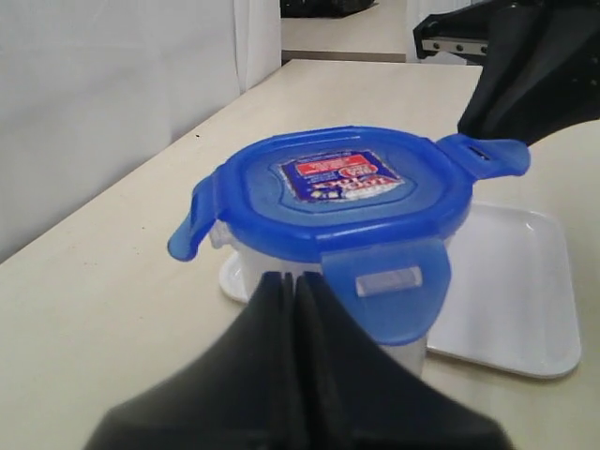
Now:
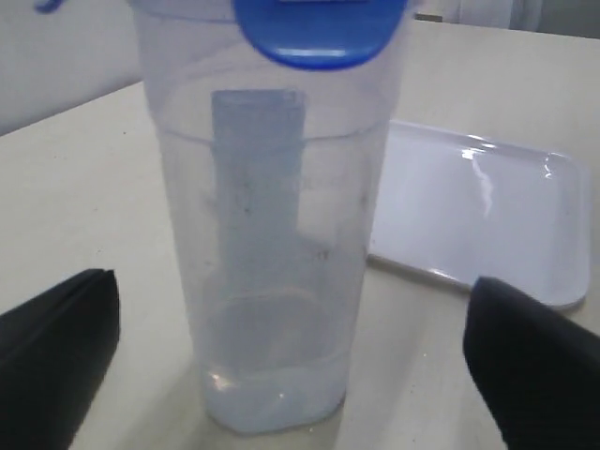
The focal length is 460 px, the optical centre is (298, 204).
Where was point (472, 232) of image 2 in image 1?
[476, 301]
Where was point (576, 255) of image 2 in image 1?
[565, 317]
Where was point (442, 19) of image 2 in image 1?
[406, 58]
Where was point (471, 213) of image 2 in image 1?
[472, 281]
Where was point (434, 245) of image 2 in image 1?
[448, 319]
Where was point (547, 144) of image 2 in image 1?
[524, 199]
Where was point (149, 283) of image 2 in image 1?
hidden
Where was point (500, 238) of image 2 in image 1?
[501, 306]
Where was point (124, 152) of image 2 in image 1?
[152, 247]
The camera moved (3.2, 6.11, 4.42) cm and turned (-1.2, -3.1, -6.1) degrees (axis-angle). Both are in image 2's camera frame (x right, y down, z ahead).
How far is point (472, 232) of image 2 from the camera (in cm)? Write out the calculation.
In image 1: (476, 301)
Lens distortion: small
Corrected for the turn = (476, 301) rotated by (1.2, 3.1, 6.1) degrees = (493, 313)
Shift in y = 313 - 232 = 81 px
Pixels from centre = 313 - 204 = 109 px
Depth = (focal length × move down - pixels from centre × move ahead) / shift = (460 × 6.11 - 109 × 4.42) / 81 = (2810.6 - 481.78) / 81 = 2328.82 / 81 = 28.8 cm
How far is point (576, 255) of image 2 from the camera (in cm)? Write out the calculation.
In image 1: (565, 317)
Lens distortion: small
Corrected for the turn = (565, 317) rotated by (1.2, 3.1, 6.1) degrees = (584, 340)
Shift in y = 340 - 255 = 85 px
Pixels from centre = 340 - 204 = 136 px
Depth = (focal length × move down - pixels from centre × move ahead) / shift = (460 × 6.11 - 136 × 4.42) / 85 = (2810.6 - 601.12) / 85 = 2209.48 / 85 = 26.0 cm
